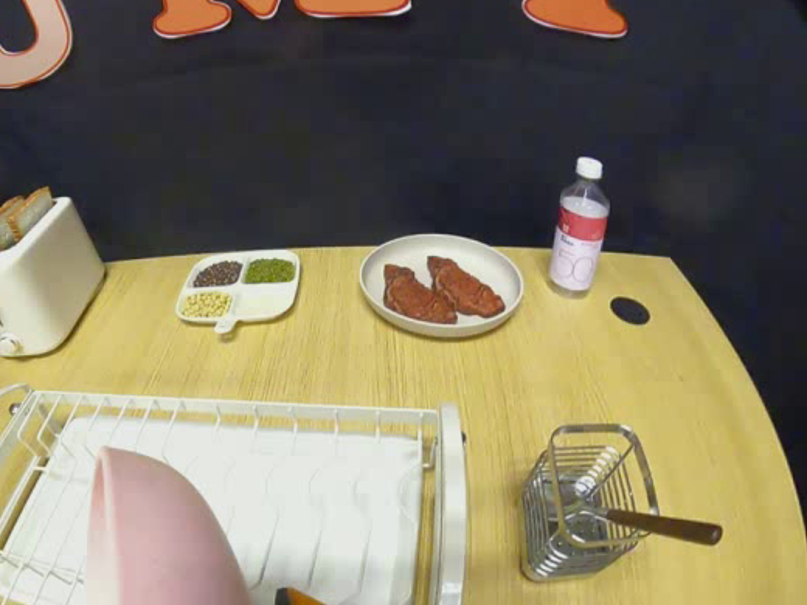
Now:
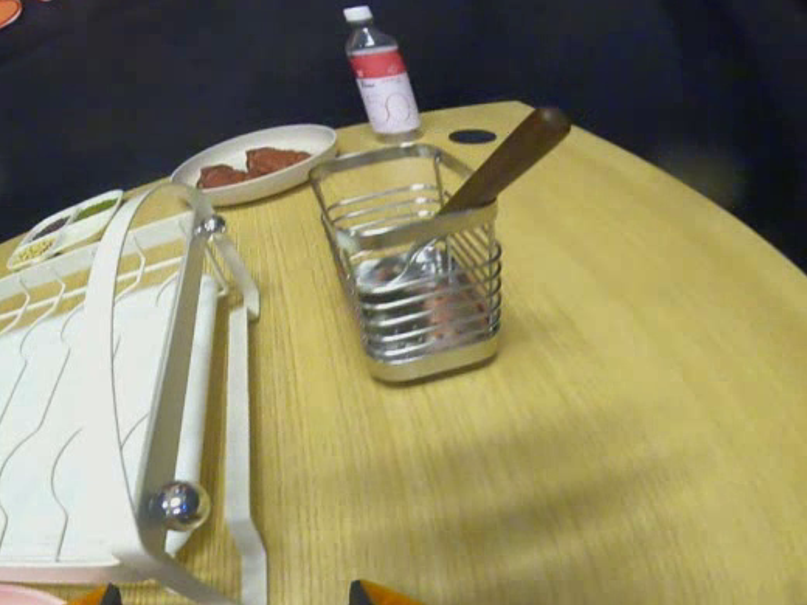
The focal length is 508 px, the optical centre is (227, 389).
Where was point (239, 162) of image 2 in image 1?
[423, 271]
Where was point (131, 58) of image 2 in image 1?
[337, 110]
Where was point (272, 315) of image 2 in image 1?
hidden
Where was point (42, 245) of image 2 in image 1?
[216, 301]
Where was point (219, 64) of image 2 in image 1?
[422, 143]
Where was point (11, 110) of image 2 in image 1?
[193, 125]
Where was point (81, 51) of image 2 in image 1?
[287, 87]
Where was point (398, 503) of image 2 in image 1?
out of view
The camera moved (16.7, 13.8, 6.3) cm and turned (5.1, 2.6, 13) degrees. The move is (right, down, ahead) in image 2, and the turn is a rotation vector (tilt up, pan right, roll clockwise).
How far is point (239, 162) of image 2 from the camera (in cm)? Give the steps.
Match in image 1: (423, 271)
Lens distortion: too large to triangulate
Depth by eye: about 58.1 cm
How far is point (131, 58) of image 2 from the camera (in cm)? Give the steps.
Match in image 1: (337, 110)
Lens distortion: too large to triangulate
Depth by eye: about 57.4 cm
